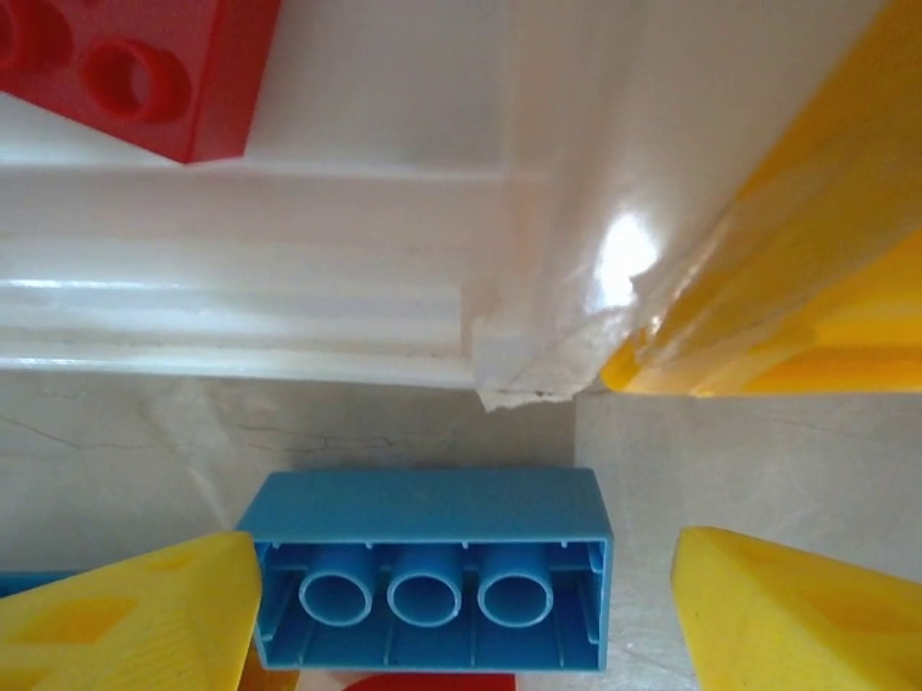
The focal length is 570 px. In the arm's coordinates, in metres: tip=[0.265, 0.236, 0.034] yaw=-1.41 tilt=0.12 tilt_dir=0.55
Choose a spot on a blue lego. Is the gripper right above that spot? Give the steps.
Blue lego: pixel (398, 569)
Spot straight below the gripper: (464, 548)
Offset right in the image ~ -0.011 m
Offset up in the image ~ -0.004 m
Image right, in the arm's axes = (cos(yaw), sin(yaw)) = (cos(-1.41), sin(-1.41)) = (0.160, -0.987)
Image up, in the arm's axes = (-sin(yaw), cos(yaw)) = (0.987, 0.160)
Move = offset right * image right + offset up * image up = -0.011 * (0.160, -0.987) + (-0.004) * (0.987, 0.160) = (-0.006, 0.010) m
Goal = tip + move = (0.265, 0.236) + (-0.006, 0.010) = (0.259, 0.246) m
Distance to move = sqrt((-0.006)**2 + 0.010**2) = 0.012 m
Lined up (within 0.02 m)? 0.012 < 0.02, so yes
